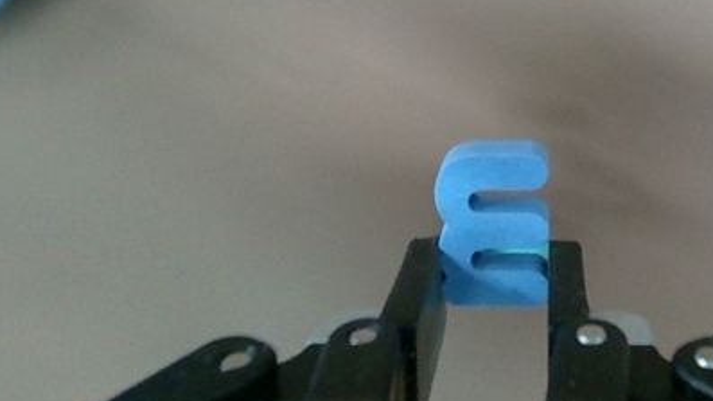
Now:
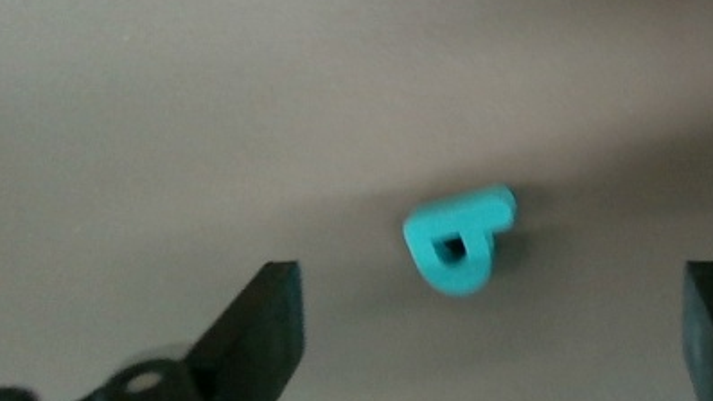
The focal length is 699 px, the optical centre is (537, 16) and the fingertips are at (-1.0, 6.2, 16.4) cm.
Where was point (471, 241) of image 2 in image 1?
[506, 200]
